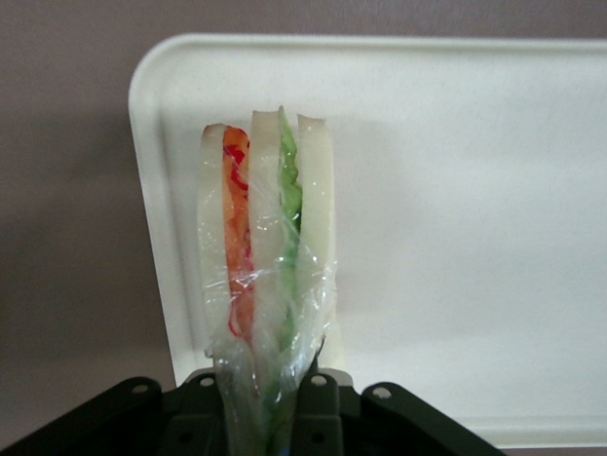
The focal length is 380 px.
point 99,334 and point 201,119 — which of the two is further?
point 99,334

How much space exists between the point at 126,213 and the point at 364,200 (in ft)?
0.438

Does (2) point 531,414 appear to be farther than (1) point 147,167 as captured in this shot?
Yes

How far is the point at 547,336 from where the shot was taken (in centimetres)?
24.7

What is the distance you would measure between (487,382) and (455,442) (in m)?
0.206

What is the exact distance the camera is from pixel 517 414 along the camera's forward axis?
0.275 meters

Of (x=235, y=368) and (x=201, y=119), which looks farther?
(x=201, y=119)

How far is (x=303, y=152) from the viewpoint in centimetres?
14.4

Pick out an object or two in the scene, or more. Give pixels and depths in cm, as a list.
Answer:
- tray (462, 186): 20.6 cm
- sandwich (266, 255): 12.1 cm

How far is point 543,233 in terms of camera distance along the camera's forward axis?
0.218 m

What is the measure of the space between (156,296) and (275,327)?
146 millimetres

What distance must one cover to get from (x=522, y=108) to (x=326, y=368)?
0.162 meters

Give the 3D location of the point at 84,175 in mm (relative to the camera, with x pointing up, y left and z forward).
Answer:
(28, 118, 204)

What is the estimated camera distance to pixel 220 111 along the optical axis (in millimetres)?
189

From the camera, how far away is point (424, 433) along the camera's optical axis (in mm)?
92

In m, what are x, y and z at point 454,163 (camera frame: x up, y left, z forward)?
(0.035, -0.081, 0.201)

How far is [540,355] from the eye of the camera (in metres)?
0.253

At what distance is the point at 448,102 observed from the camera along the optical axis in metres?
0.189
